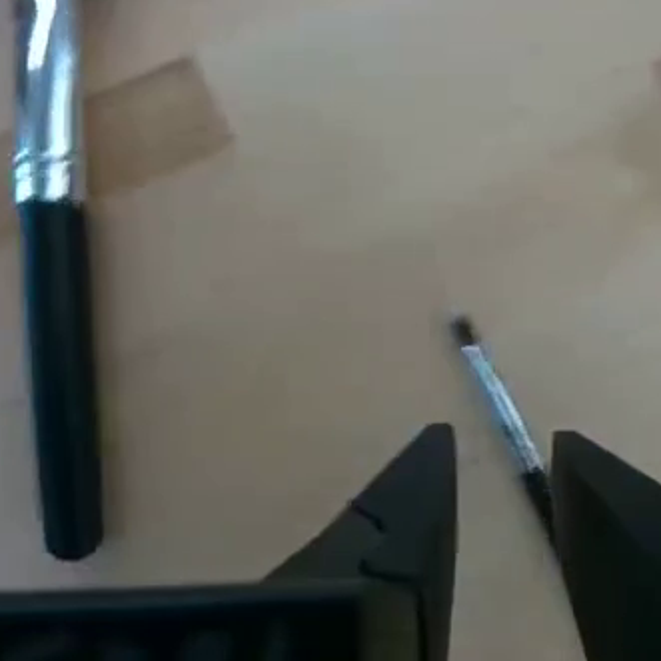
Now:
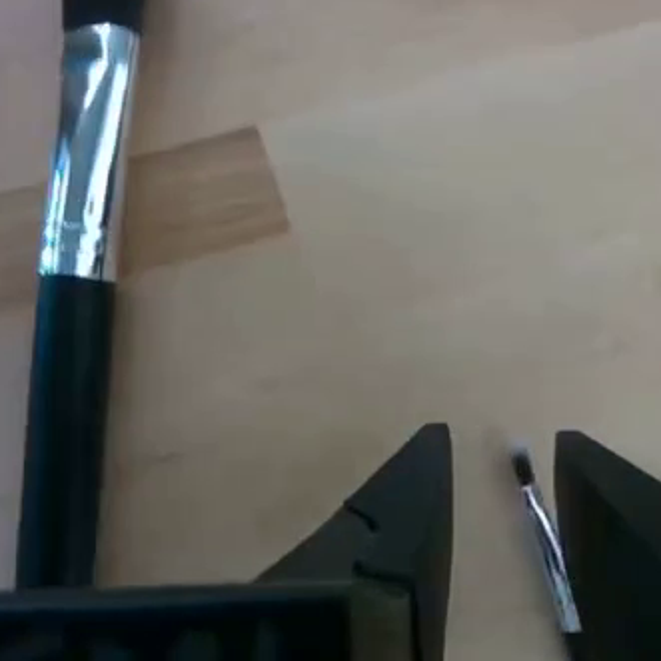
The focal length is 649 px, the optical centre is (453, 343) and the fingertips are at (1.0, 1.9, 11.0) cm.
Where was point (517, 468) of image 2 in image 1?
[459, 330]
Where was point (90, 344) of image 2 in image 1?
[70, 262]
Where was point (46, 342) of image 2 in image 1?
[31, 261]
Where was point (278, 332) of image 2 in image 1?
[235, 237]
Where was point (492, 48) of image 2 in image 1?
out of view
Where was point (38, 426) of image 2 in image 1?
[34, 339]
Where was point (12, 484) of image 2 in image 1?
[19, 391]
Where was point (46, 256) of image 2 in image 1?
[21, 189]
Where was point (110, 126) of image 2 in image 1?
[62, 66]
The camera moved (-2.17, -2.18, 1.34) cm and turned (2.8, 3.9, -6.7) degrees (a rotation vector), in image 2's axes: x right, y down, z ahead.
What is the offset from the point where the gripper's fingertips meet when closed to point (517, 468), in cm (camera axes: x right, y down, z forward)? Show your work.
Match in image 1: (459, 330)
Lens distortion: small
Without the rotation = (459, 330) rotated by (-2.8, -3.9, 6.7) degrees = (414, 360)
Disparity in y = 360 - 468 = -108 px
Pixels from centre = 360 - 343 = 17 px
Depth = (focal length · move down - pixels from centre · move ahead) / disparity = (649 · (-2.18) - 17 · 1.34) / (-108) = (-1414.82 - 22.78) / (-108) = -1437.6 / (-108) = 13.3 cm
Right of the camera = (x - centre x) · depth / focal length = (517 - 453) · 13.3 / 649 = 1.3 cm
Down from the camera = (y - centre y) · depth / focal length = (468 - 343) · 13.3 / 649 = 2.6 cm
Offset = (right, down, depth) - fingertips = (1.3, 2.6, 13.3) - (1.0, 1.9, 11.0) = (0.3, 0.7, 2.3) cm
If I closed now, would that point be between the fingertips? no
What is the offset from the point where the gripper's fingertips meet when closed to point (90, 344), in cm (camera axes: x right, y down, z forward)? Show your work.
Match in image 1: (70, 262)
Lens distortion: small
Without the rotation = (70, 262) rotated by (-2.8, -3.9, 6.7) degrees = (22, 243)
Disparity in y = 243 - 344 = -101 px
Pixels from centre = 243 - 343 = -100 px
Depth = (focal length · move down - pixels from centre · move ahead) / disparity = (649 · (-2.18) - (-100) · 1.34) / (-101) = (-1414.82 - (-134)) / (-101) = -1280.82 / (-101) = 12.7 cm
Right of the camera = (x - centre x) · depth / focal length = (90 - 453) · 12.7 / 649 = -7.1 cm
Down from the camera = (y - centre y) · depth / focal length = (344 - 343) · 12.7 / 649 = 0.0 cm
Offset = (right, down, depth) - fingertips = (-7.1, 0.0, 12.7) - (1.0, 1.9, 11.0) = (-8.1, -1.9, 1.7) cm
If I closed now, would that point be between the fingertips? no
